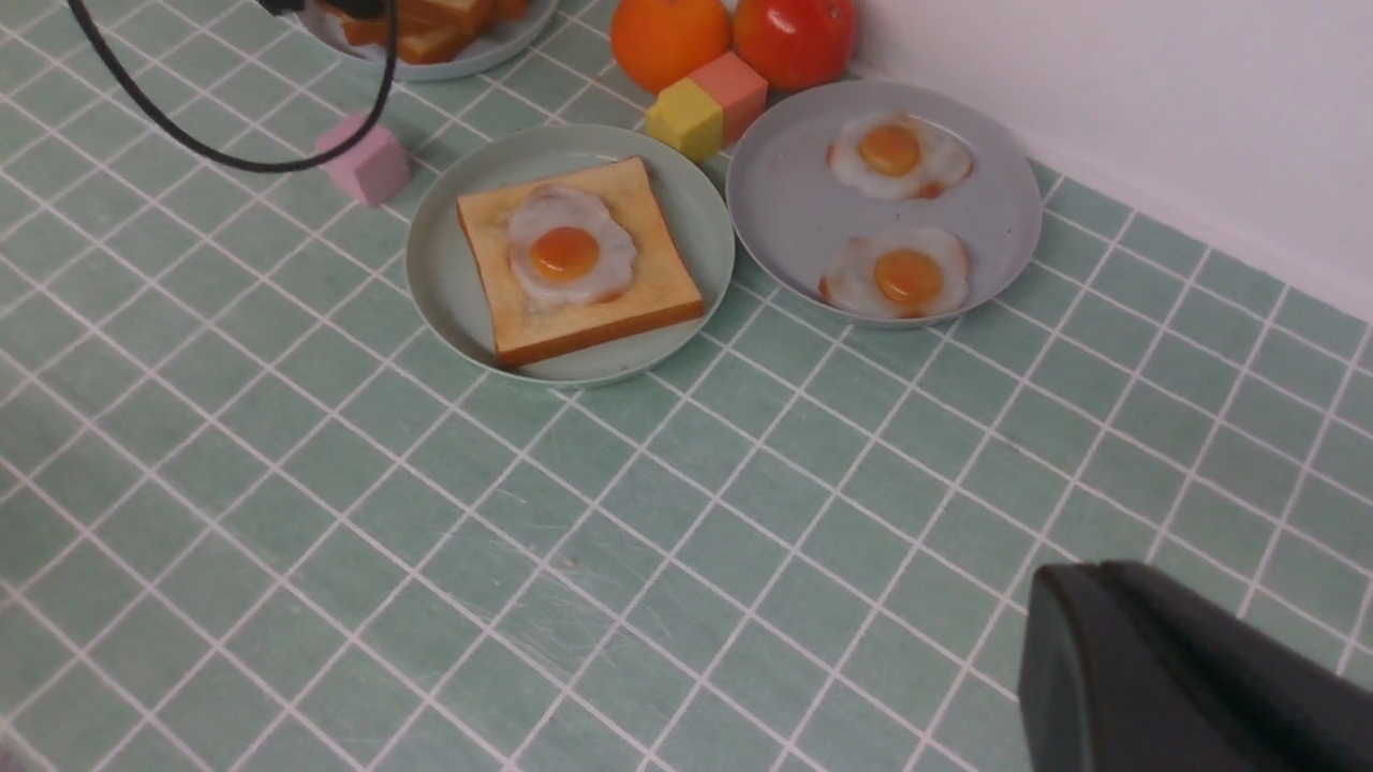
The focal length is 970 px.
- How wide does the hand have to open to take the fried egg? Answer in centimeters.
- 7.0 cm.
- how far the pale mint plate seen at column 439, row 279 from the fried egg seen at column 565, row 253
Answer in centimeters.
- 8.1 cm.
